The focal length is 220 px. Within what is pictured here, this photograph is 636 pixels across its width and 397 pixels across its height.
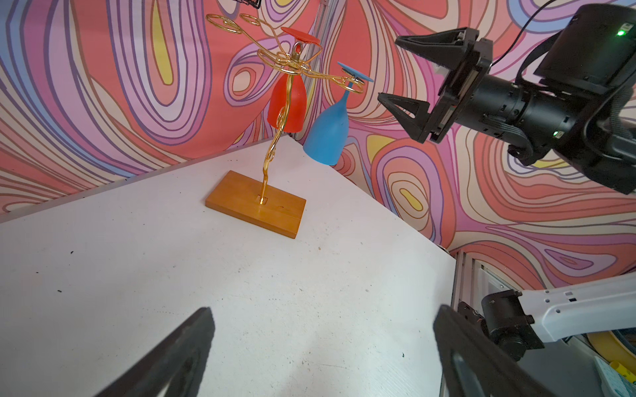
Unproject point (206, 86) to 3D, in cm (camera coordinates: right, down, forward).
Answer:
(-27.9, -24.8, 54.3)

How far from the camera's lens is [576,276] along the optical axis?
579 millimetres

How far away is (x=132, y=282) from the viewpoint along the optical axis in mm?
352

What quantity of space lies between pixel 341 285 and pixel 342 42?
0.669m

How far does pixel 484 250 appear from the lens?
0.681 m

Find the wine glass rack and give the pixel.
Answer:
[255, 205]

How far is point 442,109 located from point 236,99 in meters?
0.556

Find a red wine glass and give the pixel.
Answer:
(297, 109)

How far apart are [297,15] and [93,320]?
0.769 m

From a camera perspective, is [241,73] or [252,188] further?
[241,73]

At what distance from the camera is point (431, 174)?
0.683 m

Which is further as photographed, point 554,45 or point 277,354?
point 277,354

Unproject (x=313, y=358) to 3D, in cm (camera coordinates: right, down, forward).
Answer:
(-1.1, 25.0, 36.3)

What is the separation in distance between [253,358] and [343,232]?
33.0cm

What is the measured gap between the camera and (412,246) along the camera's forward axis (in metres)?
0.647

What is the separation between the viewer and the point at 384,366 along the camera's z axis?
0.391 metres

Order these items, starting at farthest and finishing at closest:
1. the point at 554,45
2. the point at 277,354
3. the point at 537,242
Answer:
the point at 537,242
the point at 277,354
the point at 554,45

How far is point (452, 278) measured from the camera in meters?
0.609

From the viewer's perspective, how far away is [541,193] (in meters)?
0.557

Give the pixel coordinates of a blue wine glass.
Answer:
(328, 133)
